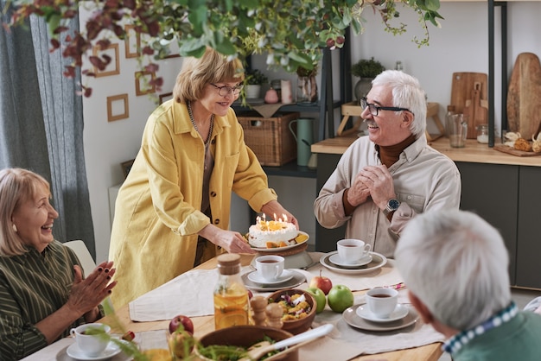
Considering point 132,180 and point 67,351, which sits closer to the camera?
point 67,351

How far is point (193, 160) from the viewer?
9.42ft

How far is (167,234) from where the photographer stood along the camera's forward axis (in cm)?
289

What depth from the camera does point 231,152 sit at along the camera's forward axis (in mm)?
3029

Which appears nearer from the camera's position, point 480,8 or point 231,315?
point 231,315

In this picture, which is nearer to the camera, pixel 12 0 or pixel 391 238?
pixel 12 0

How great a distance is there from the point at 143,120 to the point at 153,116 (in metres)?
2.08

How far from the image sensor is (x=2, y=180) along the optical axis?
229 cm

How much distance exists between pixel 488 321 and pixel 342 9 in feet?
2.83

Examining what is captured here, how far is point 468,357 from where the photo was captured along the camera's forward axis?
1.46 metres

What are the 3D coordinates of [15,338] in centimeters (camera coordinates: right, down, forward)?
(-69, 43, 211)

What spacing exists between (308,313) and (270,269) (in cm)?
37

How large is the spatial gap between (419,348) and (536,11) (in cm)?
308

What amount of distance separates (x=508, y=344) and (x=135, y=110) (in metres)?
3.61

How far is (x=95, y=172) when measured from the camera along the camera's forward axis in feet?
14.7

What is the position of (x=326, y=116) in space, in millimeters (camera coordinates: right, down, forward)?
(351, -405, 4891)

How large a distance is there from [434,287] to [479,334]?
13cm

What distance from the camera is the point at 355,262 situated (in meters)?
2.64

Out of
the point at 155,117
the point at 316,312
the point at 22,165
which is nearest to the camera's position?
the point at 316,312

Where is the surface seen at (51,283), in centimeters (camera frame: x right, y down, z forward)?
(-66, 31, 236)

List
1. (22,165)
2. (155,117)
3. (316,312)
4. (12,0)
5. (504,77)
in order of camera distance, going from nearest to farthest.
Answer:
(12,0), (316,312), (155,117), (22,165), (504,77)

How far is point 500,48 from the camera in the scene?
463 centimetres

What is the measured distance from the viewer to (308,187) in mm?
5281
